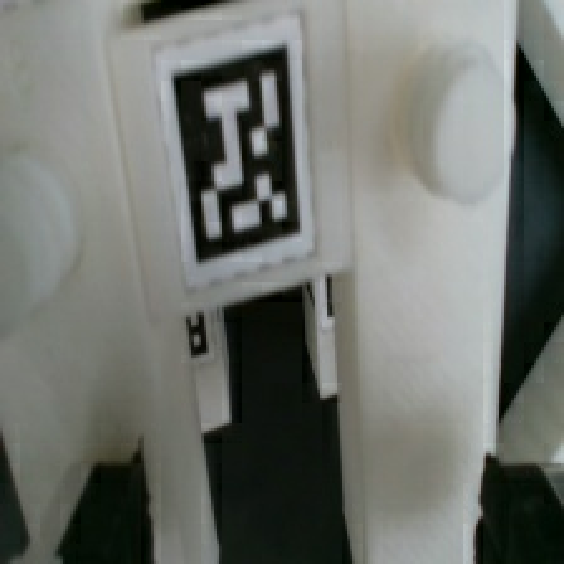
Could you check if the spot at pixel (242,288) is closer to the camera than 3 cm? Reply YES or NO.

NO

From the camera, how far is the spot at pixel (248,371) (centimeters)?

About 19.1 cm

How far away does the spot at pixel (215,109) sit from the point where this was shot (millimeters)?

About 69 mm

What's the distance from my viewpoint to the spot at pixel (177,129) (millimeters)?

About 69 mm

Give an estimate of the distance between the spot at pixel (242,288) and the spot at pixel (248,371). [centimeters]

About 11.8 cm

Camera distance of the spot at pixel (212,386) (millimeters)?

About 166 mm

